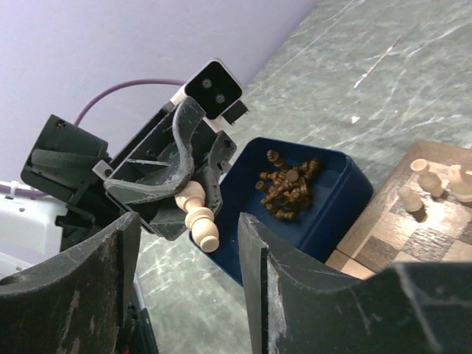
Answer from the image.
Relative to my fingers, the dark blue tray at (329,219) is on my right.
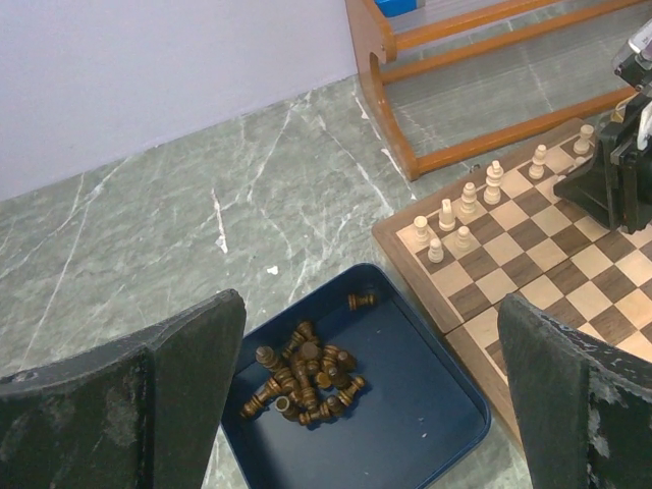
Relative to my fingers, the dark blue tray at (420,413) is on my right.
